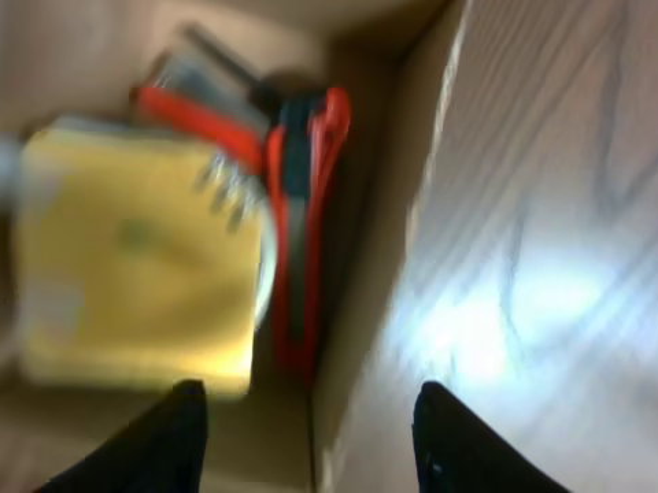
Question: The surface at [636, 340] to the surface at [601, 359], how far?
[a] 0.9 in
[b] 0.4 in
Answer: a

Question: Is the separation between the surface at [265, 260] and the camera under 3 in?
[a] No
[b] Yes
Answer: a

Question: I want to know how far the surface at [269, 132] is from the surface at [265, 260].
[a] 5.6 in
[b] 3.4 in
Answer: b

Question: depth of the surface at [315, 66]
[a] 16.9 in
[b] 9.0 in
Answer: b

Question: Can you tell how far the surface at [601, 359] is from the camera?
[a] 10.3 in
[b] 22.5 in
[c] 49.1 in
Answer: a

